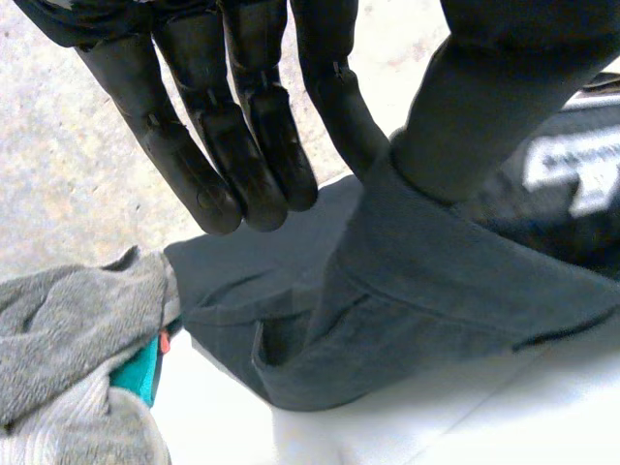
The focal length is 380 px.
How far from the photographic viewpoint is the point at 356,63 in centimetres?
71.9

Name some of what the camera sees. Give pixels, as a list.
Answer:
- cloth (436, 292)

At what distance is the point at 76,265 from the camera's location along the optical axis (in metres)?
0.37

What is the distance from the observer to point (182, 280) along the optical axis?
380 mm

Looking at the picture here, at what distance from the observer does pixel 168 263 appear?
42.3cm

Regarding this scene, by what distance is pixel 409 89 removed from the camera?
0.78 m

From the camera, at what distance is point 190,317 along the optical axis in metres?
0.33

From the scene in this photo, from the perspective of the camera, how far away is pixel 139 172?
0.62 m

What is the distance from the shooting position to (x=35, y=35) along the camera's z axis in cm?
52.0

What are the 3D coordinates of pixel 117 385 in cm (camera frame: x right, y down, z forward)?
(-14.6, 11.3, 28.5)
